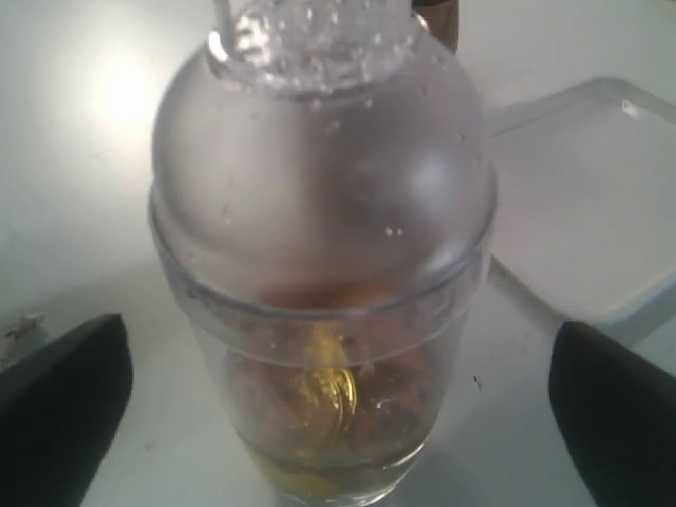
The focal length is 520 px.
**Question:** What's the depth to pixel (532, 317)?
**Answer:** Roughly 0.281 m

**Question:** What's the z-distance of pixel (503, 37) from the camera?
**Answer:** Roughly 0.514 m

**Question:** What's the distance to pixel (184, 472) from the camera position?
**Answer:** Roughly 0.228 m

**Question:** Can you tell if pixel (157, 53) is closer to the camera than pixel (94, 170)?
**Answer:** Nope

